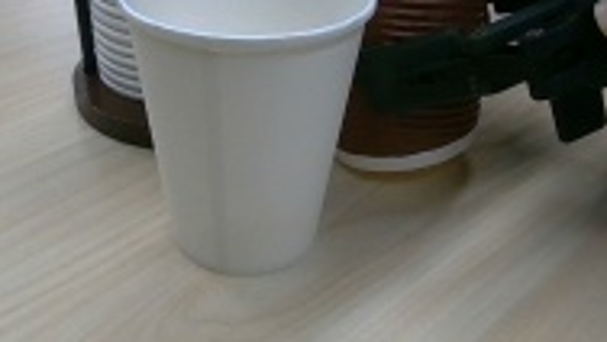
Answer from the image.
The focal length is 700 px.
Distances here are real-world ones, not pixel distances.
<question>Distance of the point at [17, 262] relative to the point at [398, 224]? Roughly is fine. Tell me briefly.</question>
<answer>Approximately 14 cm.</answer>
<question>Where in the image can you see a white cup?</question>
<answer>[250, 104]</answer>
<question>Tell me how far into the scene the point at [598, 33] sits, measured from the camera. Roughly is fine. Answer in a sentence.</question>
<answer>It's 22 cm away.</answer>
<question>Need depth of the brown cup at [401, 8] from the camera. Roughly is fine. Tell me briefly.</question>
<answer>Approximately 26 cm.</answer>
